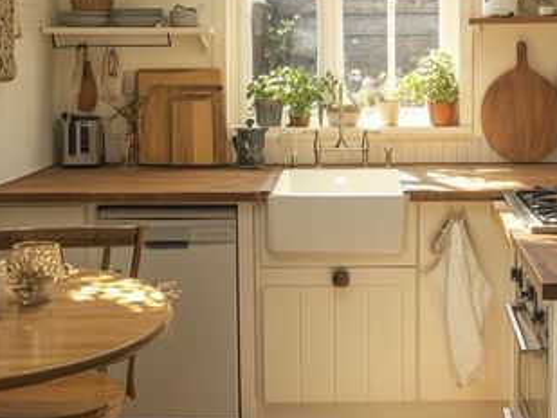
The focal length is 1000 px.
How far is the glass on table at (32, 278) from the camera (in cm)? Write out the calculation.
Opposite edges: (34, 240), (34, 306)
True size ≈ 15.1 cm
Size in the image = 306 - 240 = 66 px
Distance = focal length * true size / size in the image = 1000 * 15.1 / 66 = 228.8 cm
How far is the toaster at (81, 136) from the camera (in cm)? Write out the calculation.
Opposite edges: (81, 112), (81, 167)
True size ≈ 21.8 cm
Size in the image = 167 - 112 = 55 px
Distance = focal length * true size / size in the image = 1000 * 21.8 / 55 = 396.4 cm
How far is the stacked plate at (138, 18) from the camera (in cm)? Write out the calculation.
Opposite edges: (110, 17), (165, 17)
True size ≈ 21.9 cm
Size in the image = 165 - 110 = 55 px
Distance = focal length * true size / size in the image = 1000 * 21.9 / 55 = 398.2 cm
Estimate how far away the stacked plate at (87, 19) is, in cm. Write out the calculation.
Opposite edges: (57, 19), (111, 20)
True size ≈ 21.4 cm
Size in the image = sqrt((111 - 57)^2 + (20 - 19)^2) = 54 px
Distance = focal length * true size / size in the image = 1000 * 21.4 / 54 = 396.3 cm
